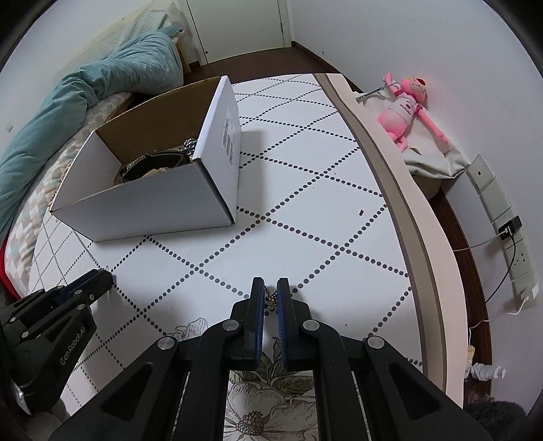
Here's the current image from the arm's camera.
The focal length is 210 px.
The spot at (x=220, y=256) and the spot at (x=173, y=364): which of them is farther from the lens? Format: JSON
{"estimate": "spot at (x=220, y=256)"}
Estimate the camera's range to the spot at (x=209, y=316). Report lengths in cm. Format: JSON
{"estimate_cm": 13.1}
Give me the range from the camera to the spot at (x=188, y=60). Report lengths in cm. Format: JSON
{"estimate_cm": 143.6}
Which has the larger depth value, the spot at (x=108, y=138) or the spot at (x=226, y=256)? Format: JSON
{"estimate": "spot at (x=108, y=138)"}
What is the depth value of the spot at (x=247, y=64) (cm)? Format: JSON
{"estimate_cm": 132.5}
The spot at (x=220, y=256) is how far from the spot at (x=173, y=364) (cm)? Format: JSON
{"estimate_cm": 9.8}
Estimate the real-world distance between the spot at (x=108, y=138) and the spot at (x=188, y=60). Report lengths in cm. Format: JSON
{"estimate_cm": 208.3}
